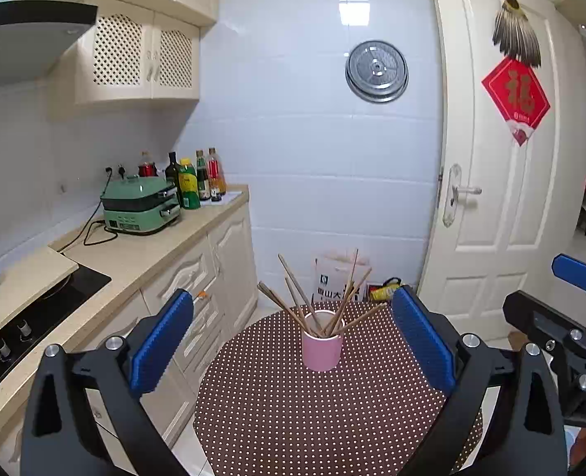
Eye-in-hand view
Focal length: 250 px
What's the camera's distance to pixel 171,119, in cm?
121
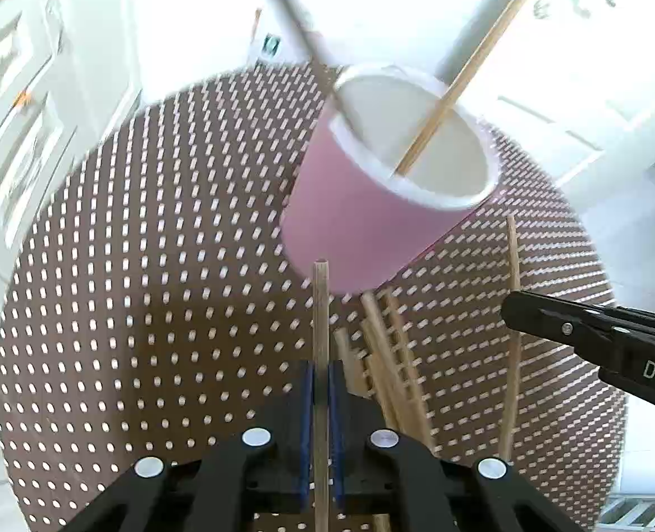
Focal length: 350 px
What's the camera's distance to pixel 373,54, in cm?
88
